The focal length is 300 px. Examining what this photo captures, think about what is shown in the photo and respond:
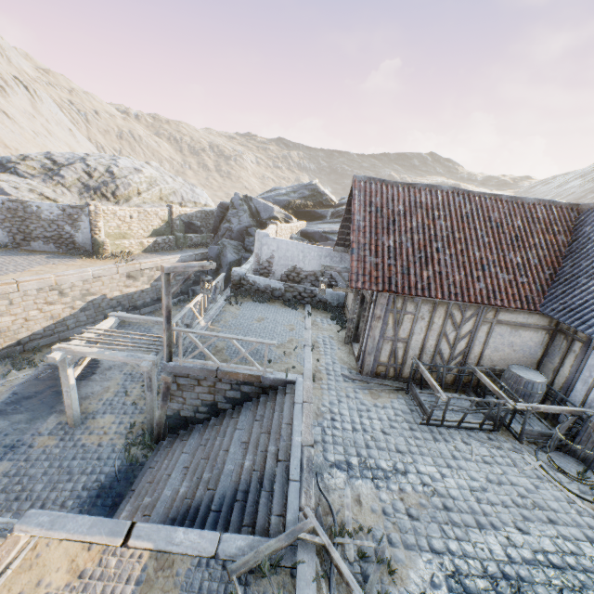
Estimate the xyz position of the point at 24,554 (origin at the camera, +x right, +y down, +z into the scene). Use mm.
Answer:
(-3844, 3635, 4191)

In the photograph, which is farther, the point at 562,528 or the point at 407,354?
the point at 407,354

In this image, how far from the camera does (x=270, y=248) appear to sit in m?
15.0

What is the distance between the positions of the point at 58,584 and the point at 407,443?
6.58 metres

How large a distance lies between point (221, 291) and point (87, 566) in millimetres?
11124

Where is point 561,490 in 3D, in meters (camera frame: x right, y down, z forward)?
(5.59, 4.08, 6.27)

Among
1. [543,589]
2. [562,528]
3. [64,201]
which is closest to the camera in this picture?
[543,589]

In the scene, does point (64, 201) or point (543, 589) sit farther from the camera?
point (64, 201)

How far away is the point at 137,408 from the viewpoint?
37.6 ft

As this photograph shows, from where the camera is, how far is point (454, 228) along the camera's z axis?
9.39 m

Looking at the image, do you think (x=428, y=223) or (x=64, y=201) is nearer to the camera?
(x=428, y=223)

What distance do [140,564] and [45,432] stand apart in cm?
847

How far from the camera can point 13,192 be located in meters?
19.4

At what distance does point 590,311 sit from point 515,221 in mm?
3834

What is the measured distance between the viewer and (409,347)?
355 inches

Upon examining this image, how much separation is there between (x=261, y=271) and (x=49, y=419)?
10218 mm

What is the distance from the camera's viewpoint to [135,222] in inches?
824

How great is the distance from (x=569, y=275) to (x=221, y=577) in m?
10.8

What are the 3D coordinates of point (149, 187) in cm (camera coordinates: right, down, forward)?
(-1407, -1052, 2841)

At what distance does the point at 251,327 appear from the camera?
11898mm

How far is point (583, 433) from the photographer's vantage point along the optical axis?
23.2 feet

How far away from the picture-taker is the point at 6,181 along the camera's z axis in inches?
787

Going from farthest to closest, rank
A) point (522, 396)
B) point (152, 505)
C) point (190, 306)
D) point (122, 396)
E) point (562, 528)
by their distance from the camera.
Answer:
point (122, 396) > point (190, 306) > point (522, 396) > point (152, 505) > point (562, 528)
